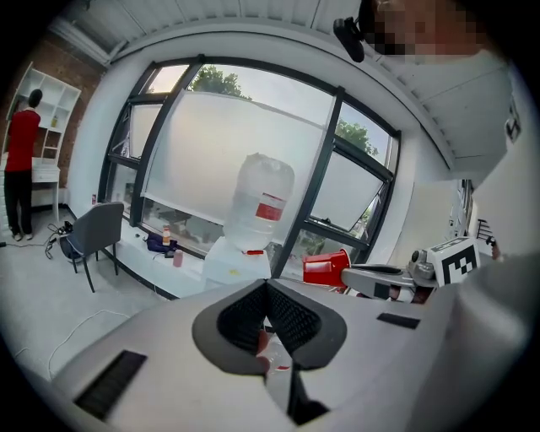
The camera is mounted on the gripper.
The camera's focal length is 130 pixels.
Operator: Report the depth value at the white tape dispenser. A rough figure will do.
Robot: White tape dispenser not found.
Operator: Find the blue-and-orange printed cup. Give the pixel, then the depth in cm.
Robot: No blue-and-orange printed cup visible.
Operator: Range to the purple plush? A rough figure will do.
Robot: Purple plush not visible.
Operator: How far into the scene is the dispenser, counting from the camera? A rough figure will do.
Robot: Approx. 51 centimetres.
